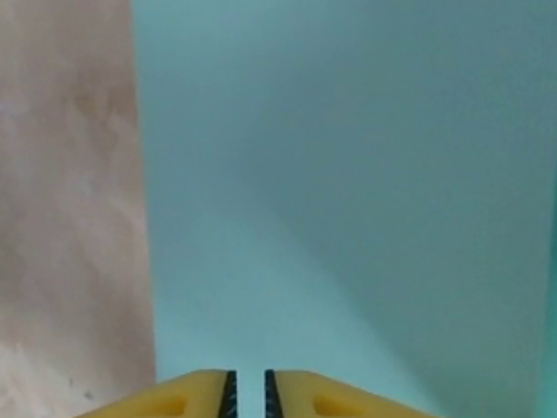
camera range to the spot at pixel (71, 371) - 248 mm.
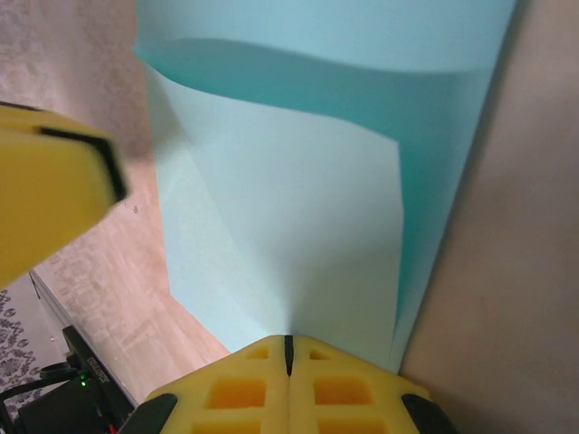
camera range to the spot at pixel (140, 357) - 219 mm.
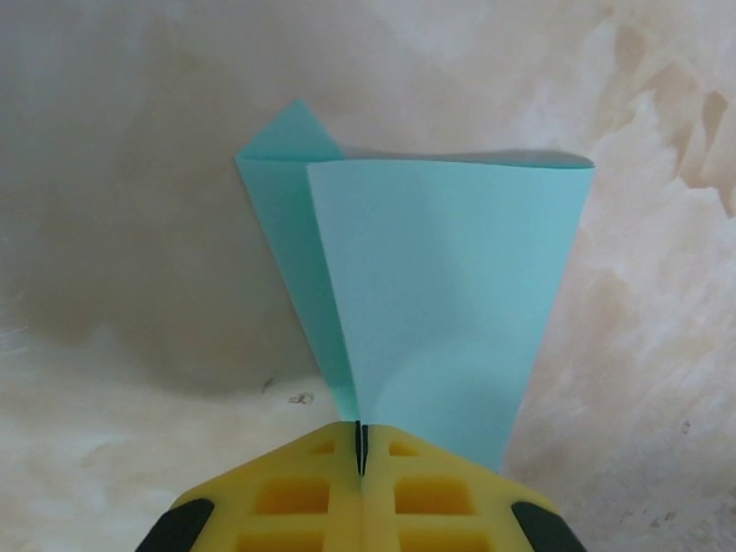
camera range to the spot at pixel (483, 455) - 150 mm.
